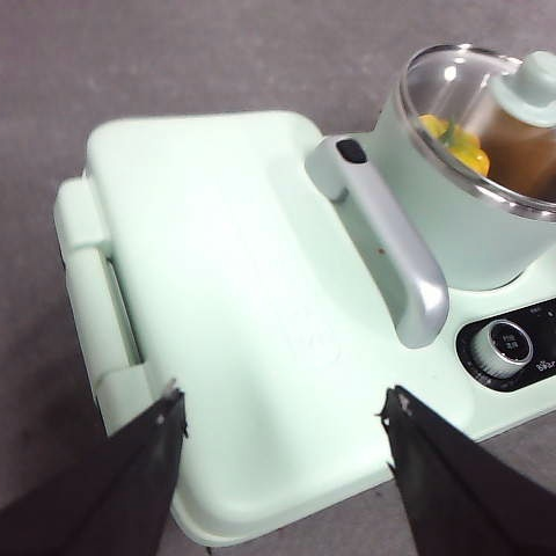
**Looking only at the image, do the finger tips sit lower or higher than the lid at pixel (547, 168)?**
Lower.

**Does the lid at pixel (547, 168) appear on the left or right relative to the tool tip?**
Right.

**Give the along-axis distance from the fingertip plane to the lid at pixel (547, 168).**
27.8 cm.

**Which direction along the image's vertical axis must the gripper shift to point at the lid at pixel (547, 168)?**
Up.

